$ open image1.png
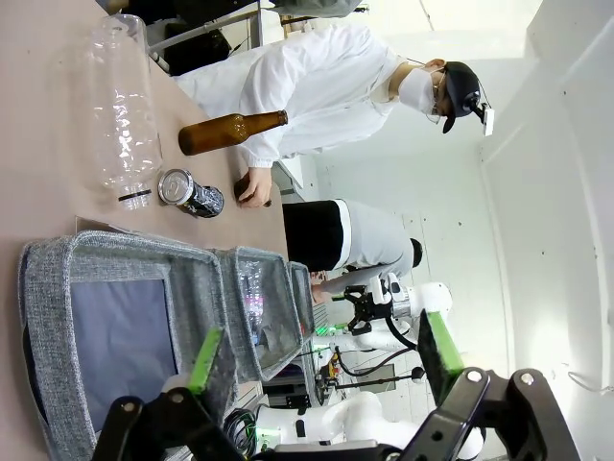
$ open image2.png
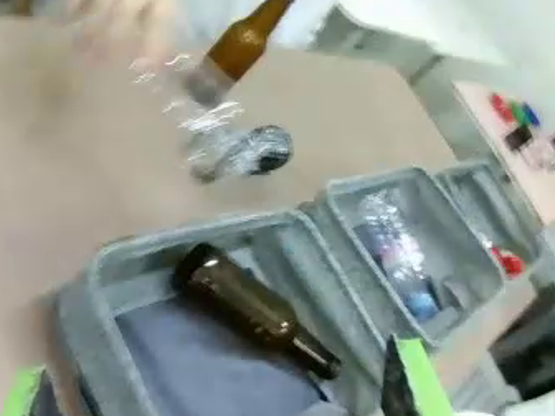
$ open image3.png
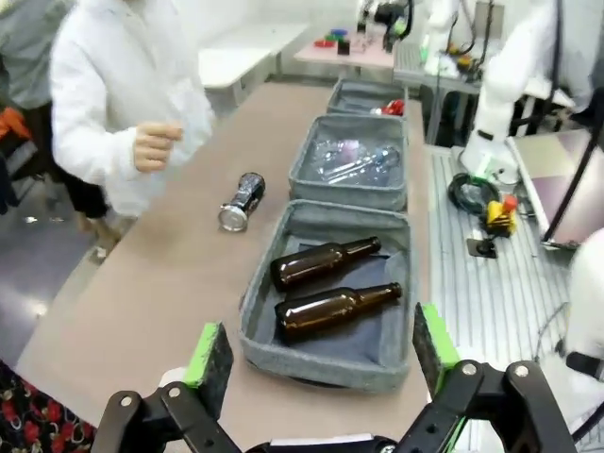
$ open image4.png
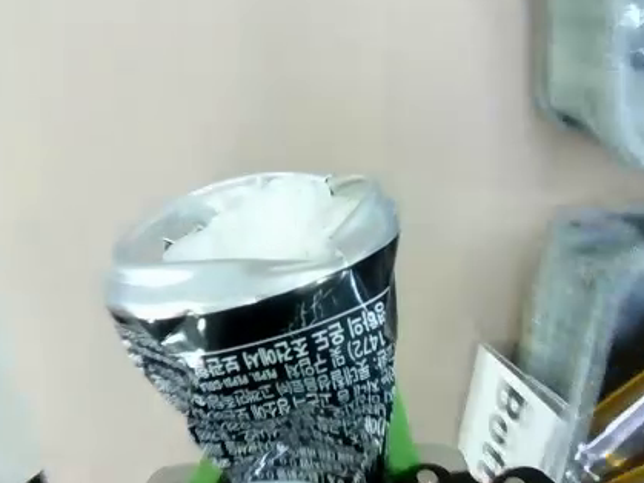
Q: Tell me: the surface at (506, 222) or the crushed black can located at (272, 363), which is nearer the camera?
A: The crushed black can located at (272, 363)
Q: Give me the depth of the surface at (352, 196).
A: 100mm
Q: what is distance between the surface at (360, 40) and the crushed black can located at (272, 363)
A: 207mm
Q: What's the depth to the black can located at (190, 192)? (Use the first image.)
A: 481mm
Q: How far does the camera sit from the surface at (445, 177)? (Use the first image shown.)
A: 3621mm
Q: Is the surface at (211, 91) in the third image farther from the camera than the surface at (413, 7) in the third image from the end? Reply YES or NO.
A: NO
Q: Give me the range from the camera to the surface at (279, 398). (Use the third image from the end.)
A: 563mm
